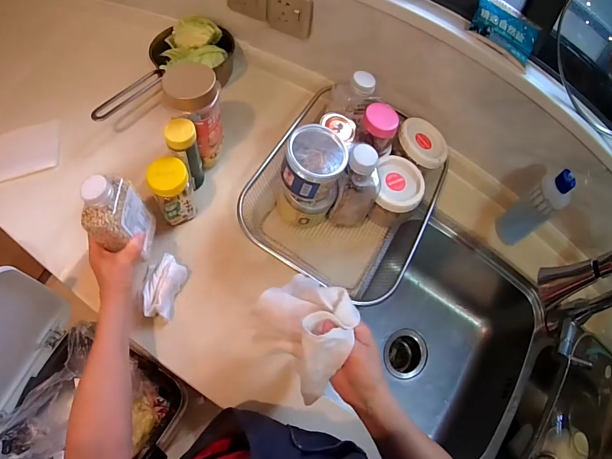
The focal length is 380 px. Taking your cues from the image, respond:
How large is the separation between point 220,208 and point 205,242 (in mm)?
64

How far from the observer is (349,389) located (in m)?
0.412

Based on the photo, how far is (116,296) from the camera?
1.486ft

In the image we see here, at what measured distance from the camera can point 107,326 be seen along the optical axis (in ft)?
1.414

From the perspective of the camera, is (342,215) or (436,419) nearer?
(342,215)

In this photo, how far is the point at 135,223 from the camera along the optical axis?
48.7 cm

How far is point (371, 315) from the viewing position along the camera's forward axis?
815 mm

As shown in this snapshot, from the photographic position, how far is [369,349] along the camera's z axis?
15.62 inches

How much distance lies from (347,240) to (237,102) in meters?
0.344

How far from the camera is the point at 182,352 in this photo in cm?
52.7

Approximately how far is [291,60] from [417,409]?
77.9cm

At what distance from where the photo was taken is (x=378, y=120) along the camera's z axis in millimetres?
565

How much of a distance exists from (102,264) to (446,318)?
2.454 ft

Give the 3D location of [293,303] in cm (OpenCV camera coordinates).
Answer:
(-1.3, 8.2, 42.6)

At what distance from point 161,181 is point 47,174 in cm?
29.5

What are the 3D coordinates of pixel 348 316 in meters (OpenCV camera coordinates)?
(0.049, 0.093, 0.414)

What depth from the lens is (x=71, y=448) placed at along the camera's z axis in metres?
0.319

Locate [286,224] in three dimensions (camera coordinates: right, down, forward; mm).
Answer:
(-32, -8, 638)

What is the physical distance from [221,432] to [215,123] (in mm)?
458
